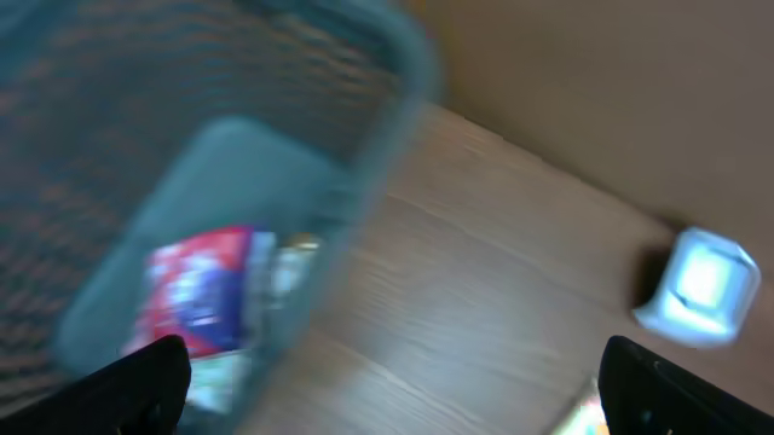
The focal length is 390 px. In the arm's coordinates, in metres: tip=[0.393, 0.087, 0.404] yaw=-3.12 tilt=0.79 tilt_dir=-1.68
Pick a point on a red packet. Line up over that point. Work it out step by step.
Red packet: pixel (194, 296)
Spot straight below the gripper: (342, 351)
Error right in the picture ≈ -0.146 m
Error up in the picture ≈ 0.048 m
Picture right, in the arm's axes = (cos(yaw), sin(yaw)) = (cos(-3.12), sin(-3.12)) = (-1.000, -0.022)
Picture up, in the arm's axes = (-sin(yaw), cos(yaw)) = (0.022, -1.000)
Move = error right × picture right + error up × picture up = -0.146 × (-1.000, -0.022) + 0.048 × (0.022, -1.000) = (0.147, -0.045) m
New position = tip + move = (0.393, 0.087) + (0.147, -0.045) = (0.540, 0.042) m
Length of the move = √(0.147² + (-0.045)²) = 0.154 m
Lined up to begin with (within 0.02 m)? 0.154 ≥ 0.02, so no
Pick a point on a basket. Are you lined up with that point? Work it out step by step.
Basket: pixel (182, 73)
Spot straight below the gripper: (342, 351)
Error right in the picture ≈ -0.192 m
Error up in the picture ≈ 0.288 m
Picture right, in the arm's axes = (cos(yaw), sin(yaw)) = (cos(-3.12), sin(-3.12)) = (-1.000, -0.022)
Picture up, in the arm's axes = (-sin(yaw), cos(yaw)) = (0.022, -1.000)
Move = error right × picture right + error up × picture up = -0.192 × (-1.000, -0.022) + 0.288 × (0.022, -1.000) = (0.198, -0.284) m
New position = tip + move = (0.393, 0.087) + (0.198, -0.284) = (0.591, -0.197) m
Length of the move = √(0.198² + (-0.284)²) = 0.346 m
Lined up (within 0.02 m)? 0.346 ≥ 0.02, so no
